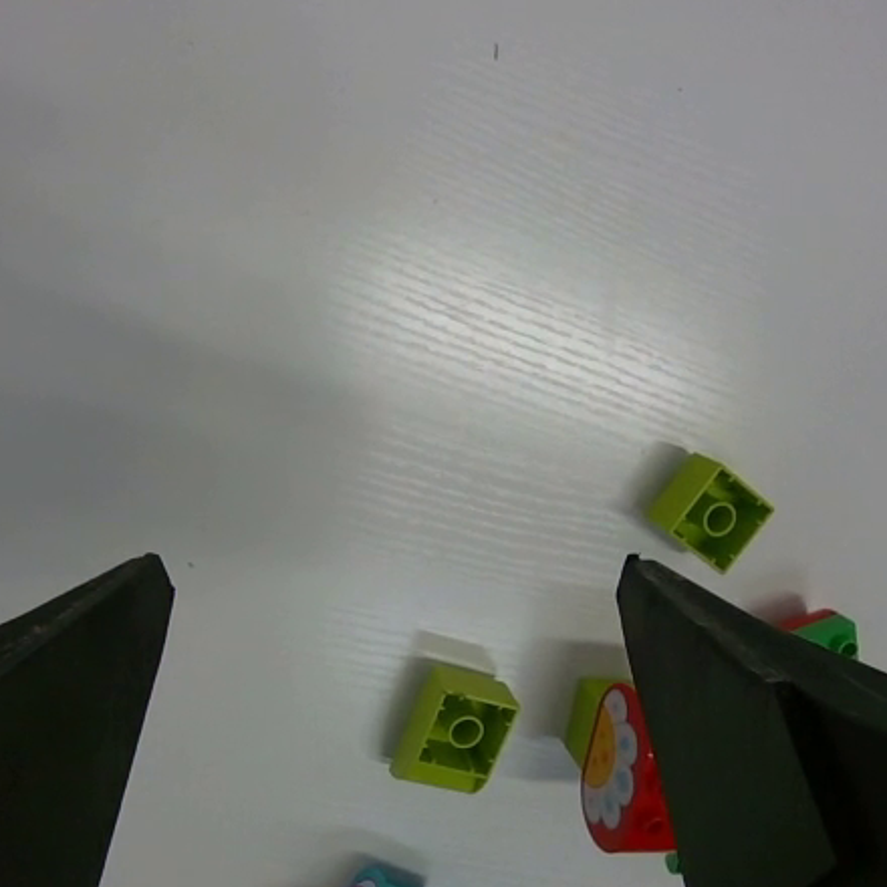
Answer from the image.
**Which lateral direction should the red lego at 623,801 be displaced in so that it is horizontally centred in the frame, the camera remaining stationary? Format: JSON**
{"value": "left"}

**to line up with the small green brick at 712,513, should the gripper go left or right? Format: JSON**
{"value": "right"}

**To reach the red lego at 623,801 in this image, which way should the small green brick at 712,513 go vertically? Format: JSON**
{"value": "down"}

